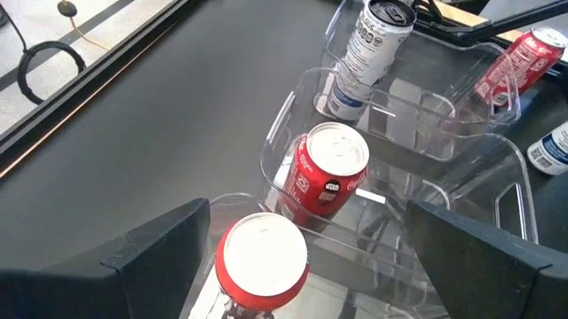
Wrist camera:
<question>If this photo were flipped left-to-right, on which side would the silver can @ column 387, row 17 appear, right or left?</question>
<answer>Left</answer>
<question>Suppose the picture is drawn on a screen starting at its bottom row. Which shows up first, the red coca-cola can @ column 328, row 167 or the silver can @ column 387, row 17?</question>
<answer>The red coca-cola can</answer>
